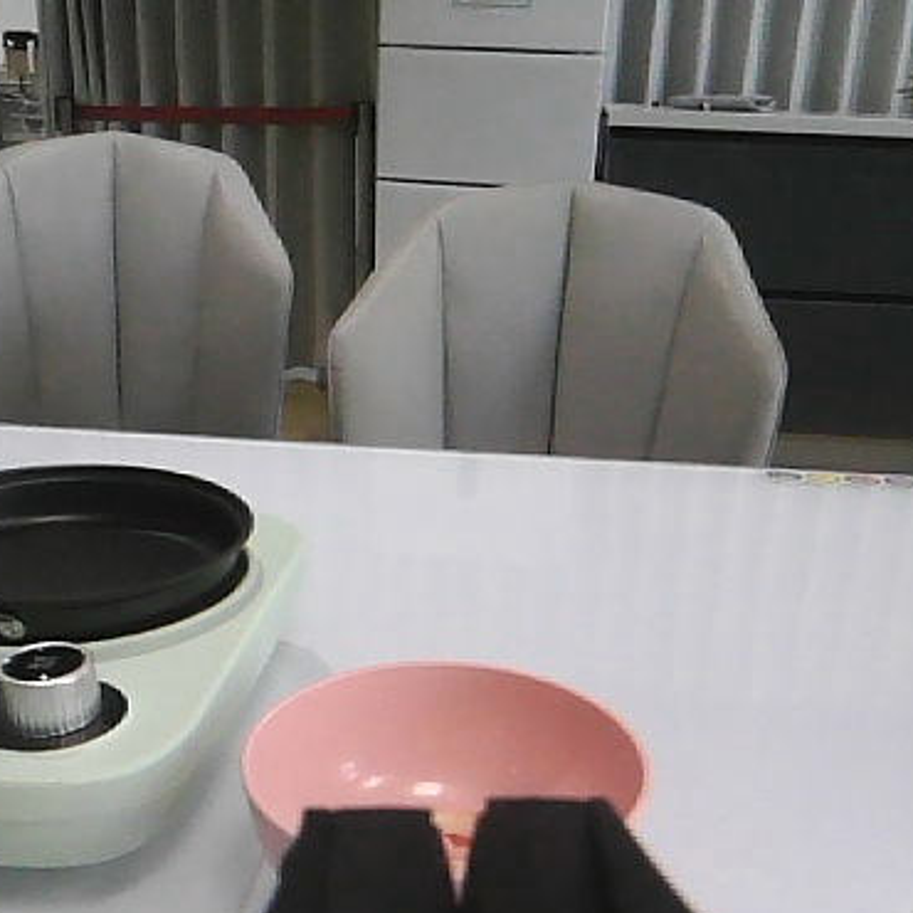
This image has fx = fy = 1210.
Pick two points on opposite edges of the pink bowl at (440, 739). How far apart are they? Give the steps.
Real span ≈ 12.8 cm
Edges: (245, 768), (645, 768)
Span in pixels = 645 − 245 = 400 px
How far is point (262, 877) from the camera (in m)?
0.43
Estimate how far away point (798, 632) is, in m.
0.64
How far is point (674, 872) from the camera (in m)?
0.44
